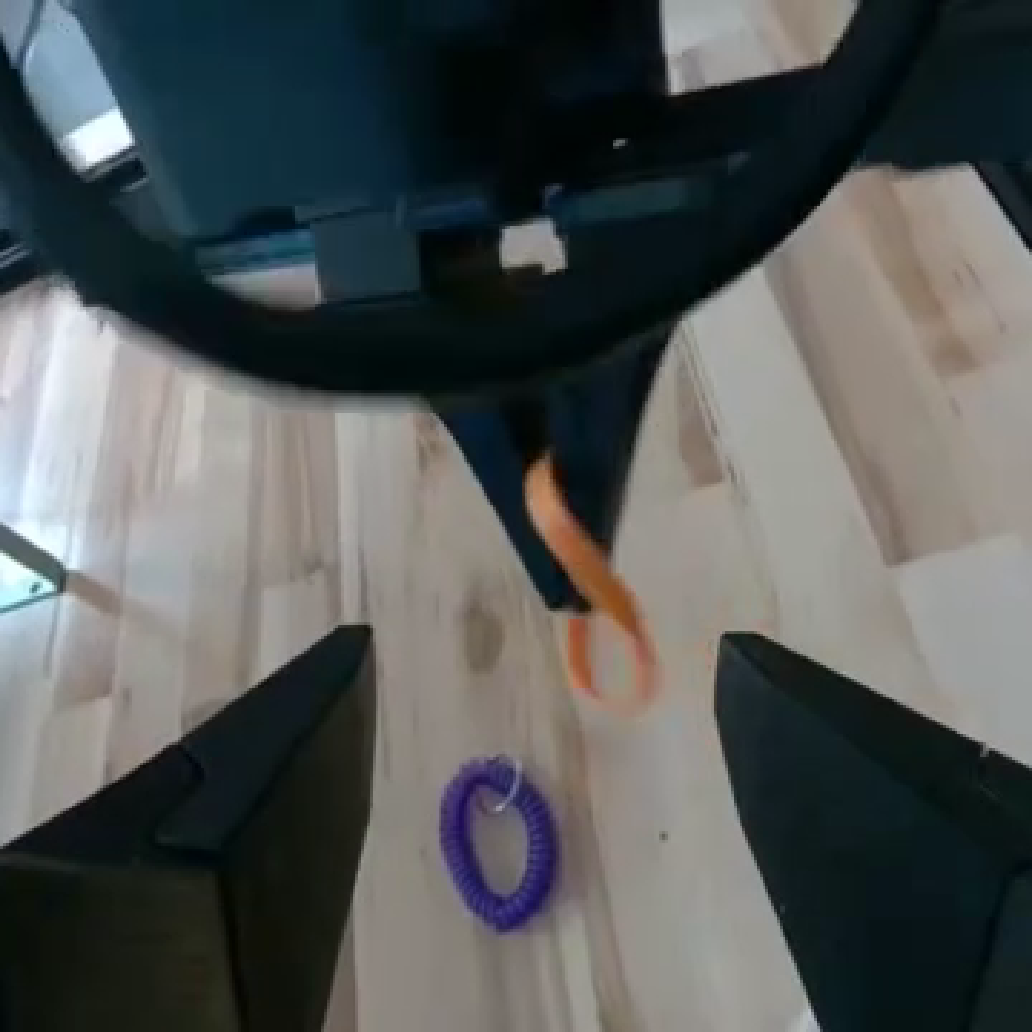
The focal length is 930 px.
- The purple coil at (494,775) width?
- 4.0 centimeters.
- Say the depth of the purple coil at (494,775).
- 34.7 centimeters.
